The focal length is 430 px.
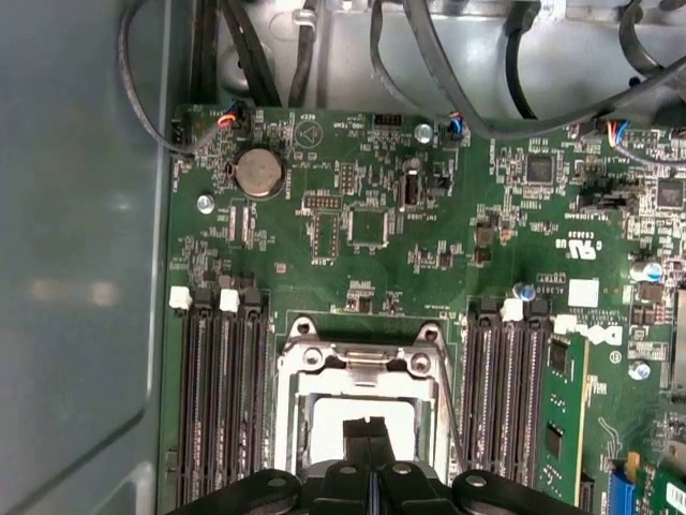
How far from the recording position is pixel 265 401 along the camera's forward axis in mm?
188

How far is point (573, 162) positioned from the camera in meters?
0.186

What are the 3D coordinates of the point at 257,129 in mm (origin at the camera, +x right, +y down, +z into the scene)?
(-37, -59, 188)

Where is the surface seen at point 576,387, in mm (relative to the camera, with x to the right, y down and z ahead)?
(88, 47, 158)

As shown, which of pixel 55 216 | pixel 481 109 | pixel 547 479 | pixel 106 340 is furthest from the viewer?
pixel 481 109

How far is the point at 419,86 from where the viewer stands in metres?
0.199

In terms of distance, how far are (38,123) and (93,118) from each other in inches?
0.99

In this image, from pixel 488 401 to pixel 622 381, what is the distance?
6.1 centimetres

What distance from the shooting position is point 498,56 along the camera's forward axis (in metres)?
0.197

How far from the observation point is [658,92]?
0.197m

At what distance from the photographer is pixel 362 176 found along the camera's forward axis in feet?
0.614

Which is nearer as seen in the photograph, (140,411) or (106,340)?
(106,340)

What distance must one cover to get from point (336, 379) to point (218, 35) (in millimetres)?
170

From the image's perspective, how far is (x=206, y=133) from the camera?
0.171 metres

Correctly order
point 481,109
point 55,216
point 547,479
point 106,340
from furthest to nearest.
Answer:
1. point 481,109
2. point 547,479
3. point 106,340
4. point 55,216

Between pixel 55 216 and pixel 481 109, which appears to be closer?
pixel 55 216

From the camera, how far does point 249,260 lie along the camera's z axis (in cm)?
18.8

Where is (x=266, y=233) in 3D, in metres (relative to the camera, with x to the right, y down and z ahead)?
(-0.033, -0.013, 0.188)

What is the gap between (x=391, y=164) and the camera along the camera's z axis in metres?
0.187

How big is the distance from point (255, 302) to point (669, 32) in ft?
0.747

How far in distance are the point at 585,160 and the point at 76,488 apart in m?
0.231

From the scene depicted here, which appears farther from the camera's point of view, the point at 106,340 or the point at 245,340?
the point at 245,340

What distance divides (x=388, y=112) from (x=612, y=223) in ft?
0.367
